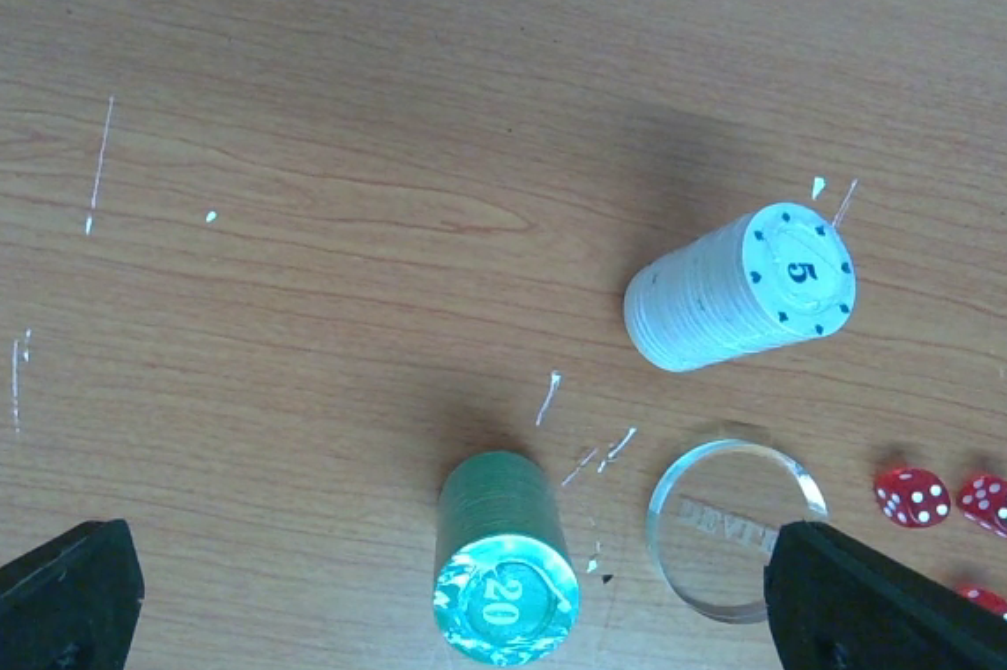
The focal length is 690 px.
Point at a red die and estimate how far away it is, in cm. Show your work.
Position in the image: (910, 496)
Endpoints: (903, 468), (923, 526)
Size in pixels = sqrt((923 - 903)^2 + (526 - 468)^2) = 61 px
True size ≈ 2.0 cm
Depth = focal length * true size / size in pixels = 690 * 2.0 / 61 = 22.6 cm
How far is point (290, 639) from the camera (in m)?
0.23
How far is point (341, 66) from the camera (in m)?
0.23
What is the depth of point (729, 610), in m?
0.24
